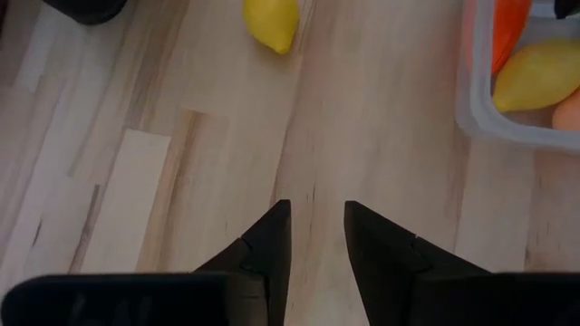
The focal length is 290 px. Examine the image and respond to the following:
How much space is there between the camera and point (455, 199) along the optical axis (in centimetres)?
22.1

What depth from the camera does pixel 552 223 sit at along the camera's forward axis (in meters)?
0.213

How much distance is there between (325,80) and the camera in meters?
0.244

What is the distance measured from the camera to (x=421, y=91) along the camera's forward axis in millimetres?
237

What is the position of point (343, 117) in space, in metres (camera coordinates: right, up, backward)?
(0.041, 0.040, -0.238)

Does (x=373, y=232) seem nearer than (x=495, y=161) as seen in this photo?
Yes

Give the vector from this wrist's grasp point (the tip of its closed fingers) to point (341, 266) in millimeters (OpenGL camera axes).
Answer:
(26, -56, -108)

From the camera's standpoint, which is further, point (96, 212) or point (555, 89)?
point (96, 212)

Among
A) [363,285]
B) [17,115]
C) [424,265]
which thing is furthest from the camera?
[17,115]

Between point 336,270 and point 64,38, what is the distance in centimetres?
31.8

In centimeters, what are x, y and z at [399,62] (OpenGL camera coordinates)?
(8.9, 8.7, -24.3)

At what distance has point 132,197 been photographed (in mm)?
238

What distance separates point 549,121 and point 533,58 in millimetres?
56

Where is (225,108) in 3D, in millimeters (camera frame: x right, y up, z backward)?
(-56, 49, -246)

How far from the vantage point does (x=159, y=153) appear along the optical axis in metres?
0.243

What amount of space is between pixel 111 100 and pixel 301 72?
168 mm

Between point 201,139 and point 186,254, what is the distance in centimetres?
9.2

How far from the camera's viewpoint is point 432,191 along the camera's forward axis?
22.3cm

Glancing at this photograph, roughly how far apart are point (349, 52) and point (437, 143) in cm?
10.3

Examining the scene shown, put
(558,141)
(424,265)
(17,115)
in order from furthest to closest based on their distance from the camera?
(17,115) → (558,141) → (424,265)

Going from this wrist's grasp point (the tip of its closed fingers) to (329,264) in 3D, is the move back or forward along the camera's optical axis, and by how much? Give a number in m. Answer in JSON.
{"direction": "forward", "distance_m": 0.109}

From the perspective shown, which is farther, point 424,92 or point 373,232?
point 424,92

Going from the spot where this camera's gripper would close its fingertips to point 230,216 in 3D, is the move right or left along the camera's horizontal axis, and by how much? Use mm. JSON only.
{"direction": "left", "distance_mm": 58}

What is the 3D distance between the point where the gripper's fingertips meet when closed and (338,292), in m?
0.131

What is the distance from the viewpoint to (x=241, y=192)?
233 mm

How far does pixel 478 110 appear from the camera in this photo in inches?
6.44

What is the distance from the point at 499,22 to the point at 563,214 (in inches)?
5.77
